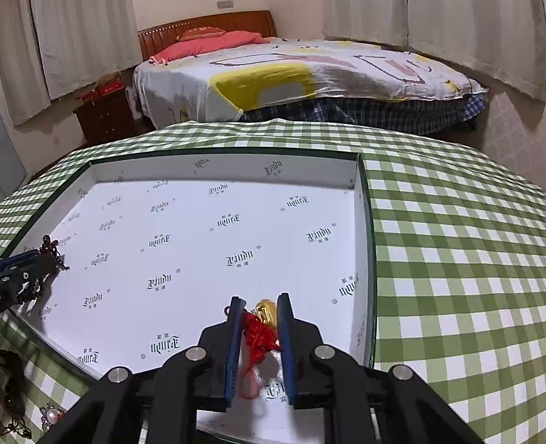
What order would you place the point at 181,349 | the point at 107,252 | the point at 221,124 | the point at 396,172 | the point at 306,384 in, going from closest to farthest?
the point at 306,384 → the point at 181,349 → the point at 107,252 → the point at 396,172 → the point at 221,124

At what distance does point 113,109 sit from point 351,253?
7.137 feet

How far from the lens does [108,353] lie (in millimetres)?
121

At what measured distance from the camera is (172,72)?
0.620m

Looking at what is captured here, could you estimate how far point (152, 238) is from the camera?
0.196 m

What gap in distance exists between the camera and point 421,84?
689 millimetres

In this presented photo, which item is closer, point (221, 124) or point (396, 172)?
point (396, 172)

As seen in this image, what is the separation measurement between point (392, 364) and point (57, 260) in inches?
10.87

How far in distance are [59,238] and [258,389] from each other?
0.260 metres

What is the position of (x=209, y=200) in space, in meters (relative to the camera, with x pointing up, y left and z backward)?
(0.020, 0.057, -0.227)

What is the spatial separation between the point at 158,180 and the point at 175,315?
17.5 cm

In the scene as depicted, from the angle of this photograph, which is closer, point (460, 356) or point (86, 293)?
point (460, 356)

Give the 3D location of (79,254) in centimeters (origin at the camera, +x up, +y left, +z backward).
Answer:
(-2.7, 18.1, -18.9)

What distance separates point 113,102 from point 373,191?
7.003 ft

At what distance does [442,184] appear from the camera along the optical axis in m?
0.230

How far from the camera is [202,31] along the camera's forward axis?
1639 mm

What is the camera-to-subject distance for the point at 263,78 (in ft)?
1.456

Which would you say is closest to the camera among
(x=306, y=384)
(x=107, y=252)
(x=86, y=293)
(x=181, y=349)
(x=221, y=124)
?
(x=306, y=384)

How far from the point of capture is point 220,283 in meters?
0.159

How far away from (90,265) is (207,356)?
177 mm

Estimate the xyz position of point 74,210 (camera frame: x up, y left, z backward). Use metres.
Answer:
(0.020, 0.245, -0.247)

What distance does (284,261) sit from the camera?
16.9 centimetres

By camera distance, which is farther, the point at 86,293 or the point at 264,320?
the point at 86,293
